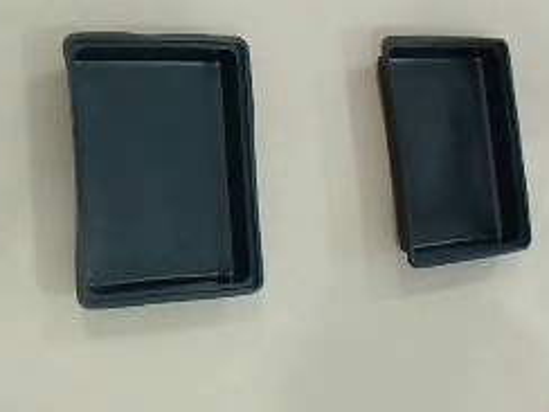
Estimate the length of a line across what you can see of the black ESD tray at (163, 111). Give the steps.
Real span: about 19.0 cm
Opposite edges: (158, 37), (170, 300)
Span in pixels = sqrt((170 - 158)^2 + (300 - 37)^2) = 263 px
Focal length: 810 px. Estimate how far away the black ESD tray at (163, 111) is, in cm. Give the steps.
Distance from the camera = focal length * real span / span in pixels = 810 * 19.0 / 263 = 58.5 cm
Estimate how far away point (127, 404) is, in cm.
59.3
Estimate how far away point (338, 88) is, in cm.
63.5
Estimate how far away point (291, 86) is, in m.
0.62
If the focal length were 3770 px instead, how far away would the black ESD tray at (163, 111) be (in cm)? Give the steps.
Distance from the camera = focal length * real span / span in pixels = 3770 * 19.0 / 263 = 272.4 cm
